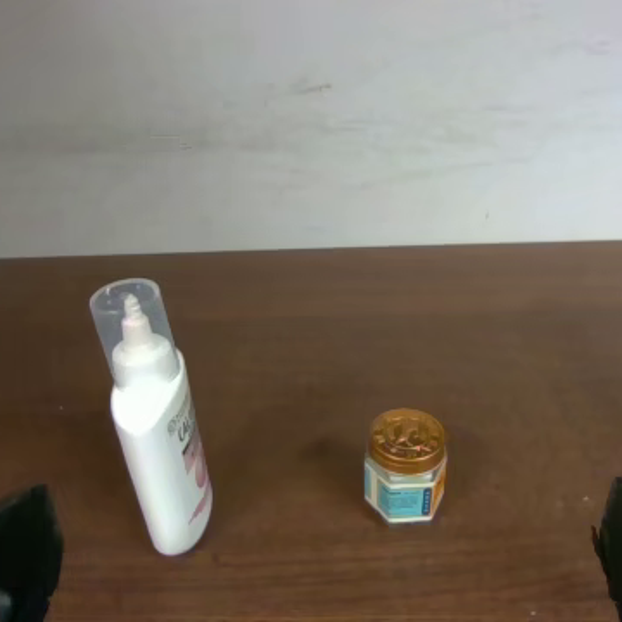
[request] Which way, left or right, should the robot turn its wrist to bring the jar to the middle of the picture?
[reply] right
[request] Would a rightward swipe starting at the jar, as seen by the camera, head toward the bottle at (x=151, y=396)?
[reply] no
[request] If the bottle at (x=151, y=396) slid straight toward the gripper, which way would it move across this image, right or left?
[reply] right
